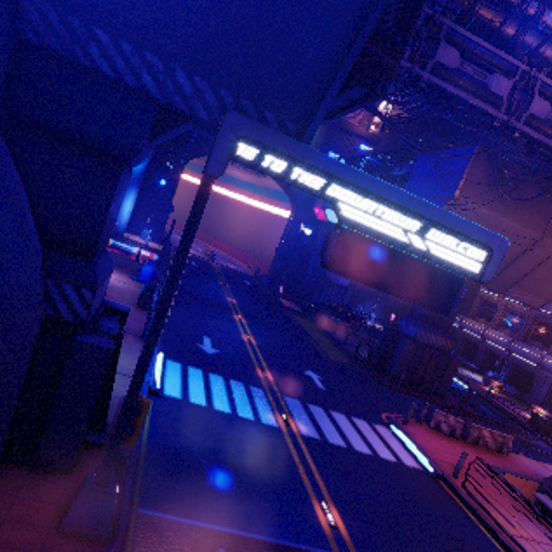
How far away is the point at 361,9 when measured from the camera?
28.7 feet

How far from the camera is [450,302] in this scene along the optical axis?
9.76 m

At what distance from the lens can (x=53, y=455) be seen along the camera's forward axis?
10.6 m

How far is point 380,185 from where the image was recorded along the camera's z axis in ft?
30.5

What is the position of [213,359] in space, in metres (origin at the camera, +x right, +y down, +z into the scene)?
(-2.61, 3.69, 23.66)

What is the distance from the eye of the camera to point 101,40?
9.81 m

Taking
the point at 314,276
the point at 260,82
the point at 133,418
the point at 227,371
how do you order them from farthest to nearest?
the point at 314,276 > the point at 227,371 > the point at 260,82 > the point at 133,418

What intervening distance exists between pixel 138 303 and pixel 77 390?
16754 millimetres

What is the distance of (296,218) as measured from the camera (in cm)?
6253

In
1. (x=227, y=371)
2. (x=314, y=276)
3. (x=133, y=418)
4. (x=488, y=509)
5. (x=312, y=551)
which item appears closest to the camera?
(x=133, y=418)

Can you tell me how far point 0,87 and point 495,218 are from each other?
25533mm

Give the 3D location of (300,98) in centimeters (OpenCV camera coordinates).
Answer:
(46, -293, 998)

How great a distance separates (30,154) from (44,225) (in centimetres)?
127

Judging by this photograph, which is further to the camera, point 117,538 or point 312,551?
point 312,551

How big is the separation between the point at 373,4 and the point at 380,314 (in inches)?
2271

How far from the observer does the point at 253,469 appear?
14.4m

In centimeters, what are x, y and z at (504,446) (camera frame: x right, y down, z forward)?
(1106, 830, 2540)

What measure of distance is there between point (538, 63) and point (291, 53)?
2071 centimetres

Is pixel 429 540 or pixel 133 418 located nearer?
pixel 133 418

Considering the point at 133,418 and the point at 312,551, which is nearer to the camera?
the point at 133,418

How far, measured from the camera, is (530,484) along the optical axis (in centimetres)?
2188

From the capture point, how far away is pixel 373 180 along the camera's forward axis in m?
9.25

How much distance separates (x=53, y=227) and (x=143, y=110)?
2761 millimetres
